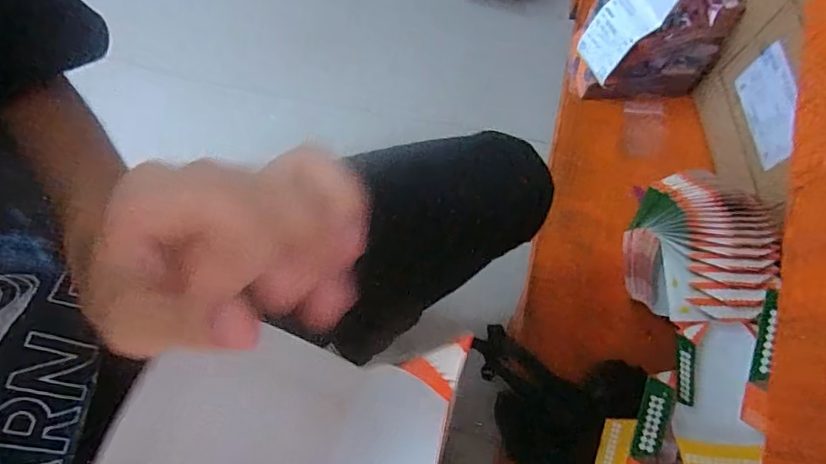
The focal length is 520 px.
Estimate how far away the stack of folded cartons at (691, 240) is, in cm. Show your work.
Edge pixels: (622, 249), (781, 249)
True size ≈ 21.9 cm
Size in pixels = 781 - 622 = 159 px
Depth = focal length × true size / size in pixels = 520 × 21.9 / 159 = 71.6 cm
